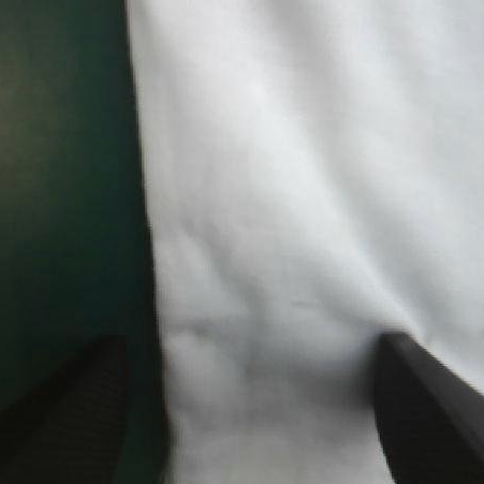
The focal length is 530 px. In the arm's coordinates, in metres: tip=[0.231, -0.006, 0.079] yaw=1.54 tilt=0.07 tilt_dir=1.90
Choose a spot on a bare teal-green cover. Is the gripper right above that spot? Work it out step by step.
Bare teal-green cover: pixel (18, 161)
Where the gripper would land: (258, 370)
Gap right in the image ≈ -0.046 m
Gap up in the image ≈ 0.049 m
Image right, in the arm's axes = (cos(yaw), sin(yaw)) = (cos(1.54), sin(1.54)) = (0.031, 1.000)
Image up, in the arm's axes = (-sin(yaw), cos(yaw)) = (-1.000, 0.031)
Move = gap right * image right + gap up * image up = -0.046 * (0.031, 1.000) + 0.049 * (-1.000, 0.031) = (-0.050, -0.044) m
Target = tip + move = (0.231, -0.006) + (-0.050, -0.044) = (0.181, -0.050) m
Length of the move = sqrt((-0.050)^2 + (-0.044)^2) = 0.067 m
Lined up (within 0.02 m)? 0.067 >= 0.02, so no
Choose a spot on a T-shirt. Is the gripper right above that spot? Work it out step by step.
T-shirt: pixel (362, 161)
Where the gripper would land: (258, 370)
Gap right in the image ≈ 0.023 m
Gap up in the image ≈ 0.047 m
Image right, in the arm's axes = (cos(yaw), sin(yaw)) = (cos(1.54), sin(1.54)) = (0.031, 1.000)
Image up, in the arm's axes = (-sin(yaw), cos(yaw)) = (-1.000, 0.031)
Move = gap right * image right + gap up * image up = 0.023 * (0.031, 1.000) + 0.047 * (-1.000, 0.031) = (-0.046, 0.024) m
Target = tip + move = (0.231, -0.006) + (-0.046, 0.024) = (0.185, 0.018) m
Length of the move = sqrt((-0.046)^2 + 0.024^2) = 0.052 m
Lined up (within 0.02 m)? 0.052 >= 0.02, so no
